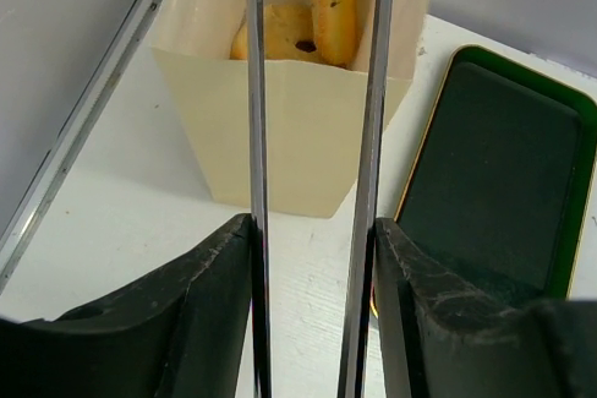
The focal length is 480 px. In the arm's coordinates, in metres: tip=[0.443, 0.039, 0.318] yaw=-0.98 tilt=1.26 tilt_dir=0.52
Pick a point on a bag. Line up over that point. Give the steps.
Bag: at (285, 138)
Going straight down, the gripper lands at: (259, 310)
Offset right in the image: about 0.002 m
Offset up in the image: about 0.083 m
Image right, in the arm's axes = (cos(yaw), sin(yaw)) = (cos(-0.98), sin(-0.98)) = (0.557, -0.830)
Image up, in the arm's axes = (-sin(yaw), cos(yaw)) = (0.830, 0.557)
Move = offset right * image right + offset up * image up = 0.002 * (0.557, -0.830) + 0.083 * (0.830, 0.557) = (0.070, 0.045) m
Target = tip + move = (0.443, 0.039) + (0.070, 0.045) = (0.513, 0.084) m
Length of the move = sqrt(0.070^2 + 0.045^2) = 0.083 m
Lined up to begin with (within 0.02 m)? 0.083 >= 0.02, so no
